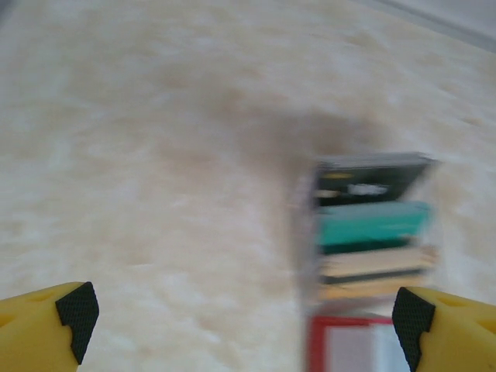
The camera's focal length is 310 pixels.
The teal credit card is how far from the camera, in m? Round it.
0.23
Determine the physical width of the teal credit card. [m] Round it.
0.04
